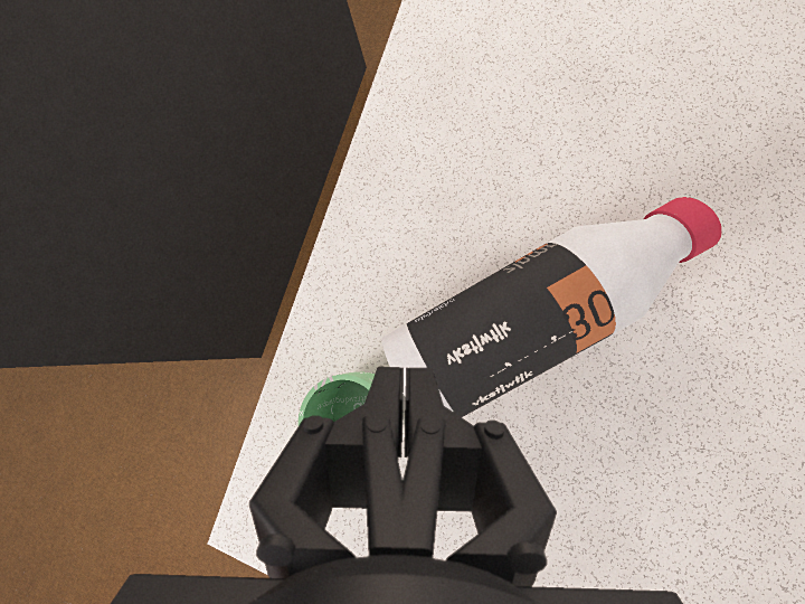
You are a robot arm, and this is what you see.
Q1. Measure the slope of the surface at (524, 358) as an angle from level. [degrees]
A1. ~33 deg.

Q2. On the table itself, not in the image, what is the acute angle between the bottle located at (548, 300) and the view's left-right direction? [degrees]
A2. ~29 deg.

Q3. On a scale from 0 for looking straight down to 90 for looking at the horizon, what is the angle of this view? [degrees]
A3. ~12 deg.

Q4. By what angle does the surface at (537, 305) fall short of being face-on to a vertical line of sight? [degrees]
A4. ~5 deg.

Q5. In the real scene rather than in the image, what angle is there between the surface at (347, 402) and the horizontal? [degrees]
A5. ~0 deg.

